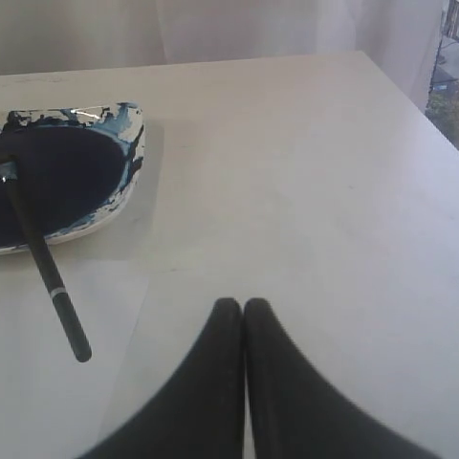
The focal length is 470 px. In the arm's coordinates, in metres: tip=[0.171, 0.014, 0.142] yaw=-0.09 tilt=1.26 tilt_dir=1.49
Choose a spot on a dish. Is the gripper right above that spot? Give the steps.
Dish: pixel (134, 123)
Where the gripper would land: below the image
Offset right in the image ≈ -0.104 m
Offset up in the image ≈ 0.375 m
Image right, in the arm's axes = (cos(yaw), sin(yaw)) = (cos(-0.09), sin(-0.09)) = (0.996, -0.090)
Image up, in the arm's axes = (-sin(yaw), cos(yaw)) = (0.090, 0.996)
Move = offset right × image right + offset up × image up = -0.104 × (0.996, -0.090) + 0.375 × (0.090, 0.996) = (-0.070, 0.383) m
New position = tip + move = (0.171, 0.014) + (-0.070, 0.383) = (0.101, 0.397) m
Distance to move = √((-0.070)² + 0.383²) = 0.389 m
Lined up (within 0.02 m)? 0.389 ≥ 0.02, so no
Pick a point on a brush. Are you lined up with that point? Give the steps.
Brush: pixel (43, 259)
Where the gripper would land: below the image
Offset right in the image ≈ -0.130 m
Offset up in the image ≈ 0.157 m
Image right, in the arm's axes = (cos(yaw), sin(yaw)) = (cos(-0.09), sin(-0.09)) = (0.996, -0.090)
Image up, in the arm's axes = (-sin(yaw), cos(yaw)) = (0.090, 0.996)
Move = offset right × image right + offset up × image up = -0.130 × (0.996, -0.090) + 0.157 × (0.090, 0.996) = (-0.115, 0.168) m
New position = tip + move = (0.171, 0.014) + (-0.115, 0.168) = (0.056, 0.182) m
Distance to move = √((-0.115)² + 0.168²) = 0.204 m
Lined up (within 0.02 m)? 0.204 ≥ 0.02, so no
